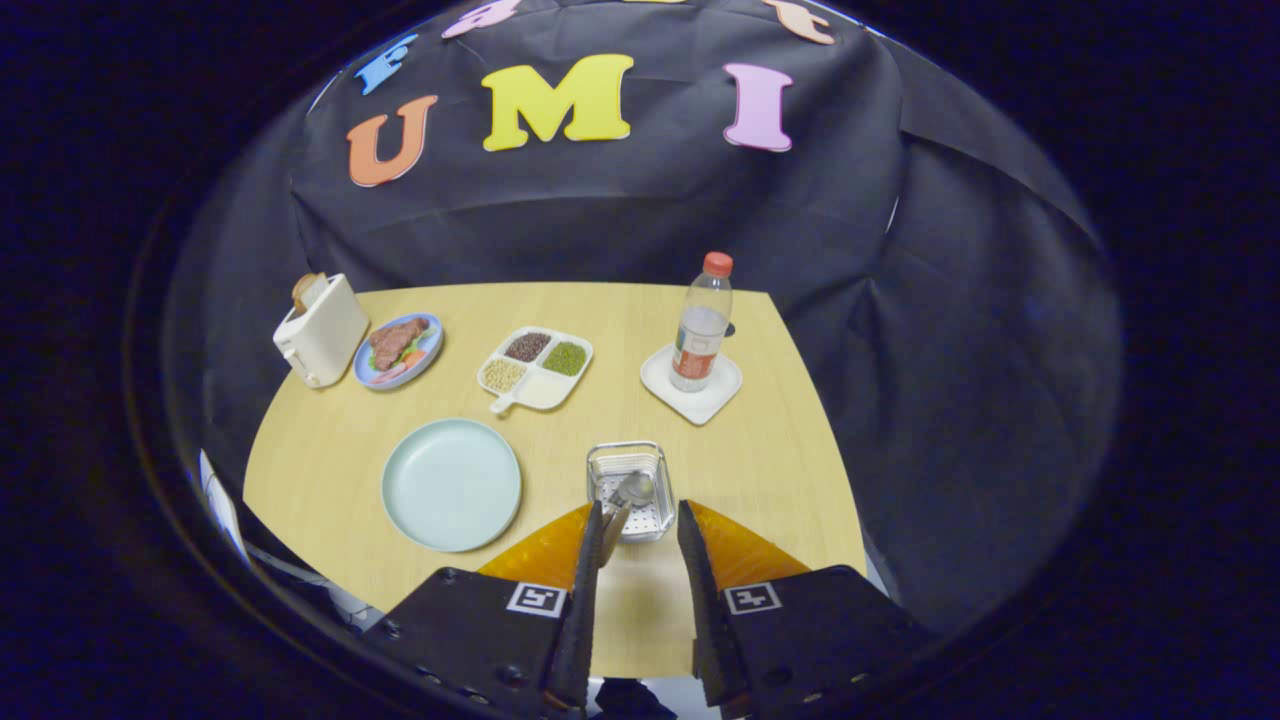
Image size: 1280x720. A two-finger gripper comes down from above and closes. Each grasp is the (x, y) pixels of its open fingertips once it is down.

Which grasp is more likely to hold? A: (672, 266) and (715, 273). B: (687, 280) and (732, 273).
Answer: B

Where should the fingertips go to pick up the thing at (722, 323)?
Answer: [[692, 271], [736, 279]]

